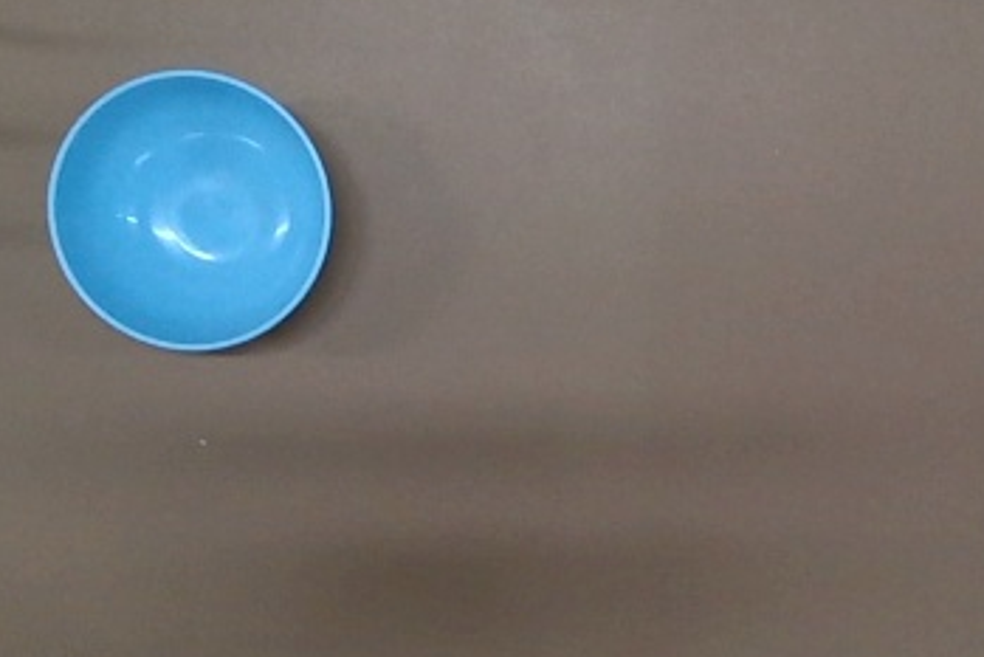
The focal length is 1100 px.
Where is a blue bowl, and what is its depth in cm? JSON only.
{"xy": [190, 195], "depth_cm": 56.7}
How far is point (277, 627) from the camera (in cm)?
60.0
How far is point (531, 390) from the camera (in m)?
0.60
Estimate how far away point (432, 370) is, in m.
0.59
